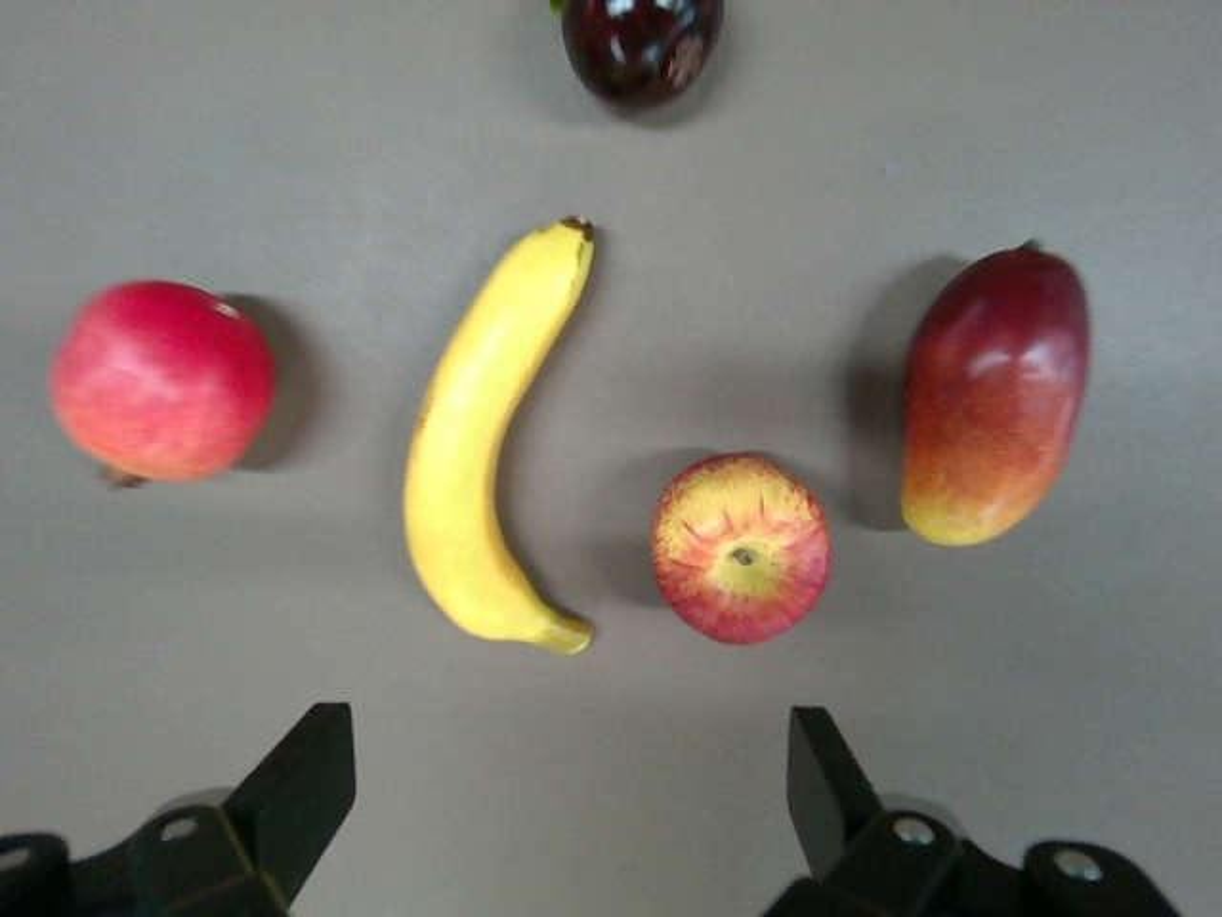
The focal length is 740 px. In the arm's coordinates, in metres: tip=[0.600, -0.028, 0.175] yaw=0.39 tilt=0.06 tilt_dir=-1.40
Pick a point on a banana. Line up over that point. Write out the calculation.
Banana: at (482, 449)
Spot straight below the gripper: (600, 542)
Offset right in the picture ≈ -0.046 m
Offset up in the picture ≈ 0.048 m
Picture right, in the arm's axes = (cos(yaw), sin(yaw)) = (cos(0.39), sin(0.39)) = (0.925, 0.380)
Picture up, in the arm's axes = (-sin(yaw), cos(yaw)) = (-0.380, 0.925)
Move = offset right × picture right + offset up × picture up = -0.046 × (0.925, 0.380) + 0.048 × (-0.380, 0.925) = (-0.061, 0.027) m
New position = tip + move = (0.600, -0.028) + (-0.061, 0.027) = (0.539, -0.001) m
Distance to move = √((-0.061)² + 0.027²) = 0.067 m
Lined up to begin with (within 0.02 m)? 0.067 ≥ 0.02, so no
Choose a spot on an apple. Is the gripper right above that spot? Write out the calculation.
Apple: at (743, 547)
Spot straight below the gripper: (600, 542)
Offset right in the picture ≈ 0.058 m
Offset up in the picture ≈ 0.012 m
Picture right, in the arm's axes = (cos(yaw), sin(yaw)) = (cos(0.39), sin(0.39)) = (0.925, 0.380)
Picture up, in the arm's axes = (-sin(yaw), cos(yaw)) = (-0.380, 0.925)
Move = offset right × picture right + offset up × picture up = 0.058 × (0.925, 0.380) + 0.012 × (-0.380, 0.925) = (0.049, 0.033) m
New position = tip + move = (0.600, -0.028) + (0.049, 0.033) = (0.649, 0.005) m
Distance to move = √(0.049² + 0.033²) = 0.059 m
Lined up (within 0.02 m)? 0.059 ≥ 0.02, so no
